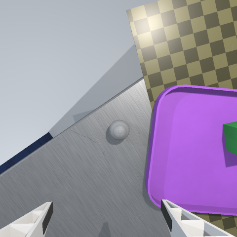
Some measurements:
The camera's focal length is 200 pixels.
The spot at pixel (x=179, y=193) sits 30 cm from the camera.
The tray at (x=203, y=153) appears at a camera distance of 29 cm.
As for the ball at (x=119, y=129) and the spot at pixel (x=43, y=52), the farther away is the spot at pixel (x=43, y=52).
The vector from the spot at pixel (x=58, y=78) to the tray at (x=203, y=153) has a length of 101 cm.
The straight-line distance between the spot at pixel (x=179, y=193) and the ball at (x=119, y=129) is 13 cm.
